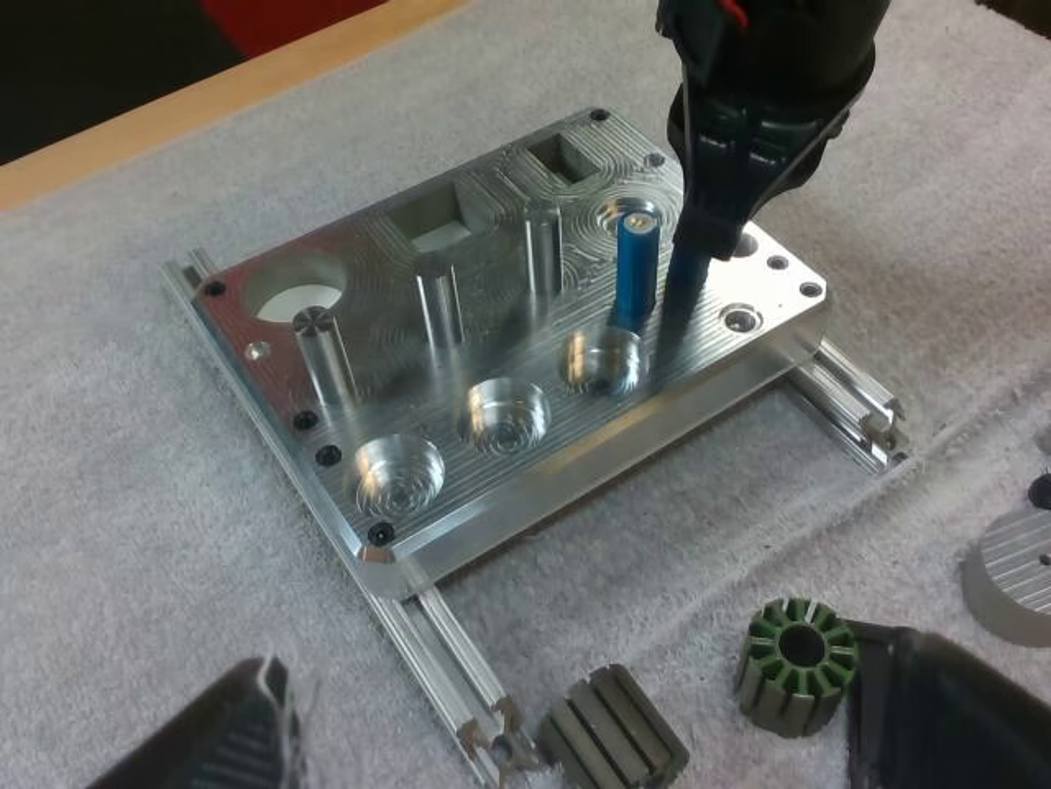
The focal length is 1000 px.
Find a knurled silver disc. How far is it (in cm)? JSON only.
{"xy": [1009, 562], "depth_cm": 39.1}
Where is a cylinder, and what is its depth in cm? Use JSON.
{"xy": [322, 349], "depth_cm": 39.0}
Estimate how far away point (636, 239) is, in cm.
40.4
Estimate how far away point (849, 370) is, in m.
0.456
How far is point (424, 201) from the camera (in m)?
0.491
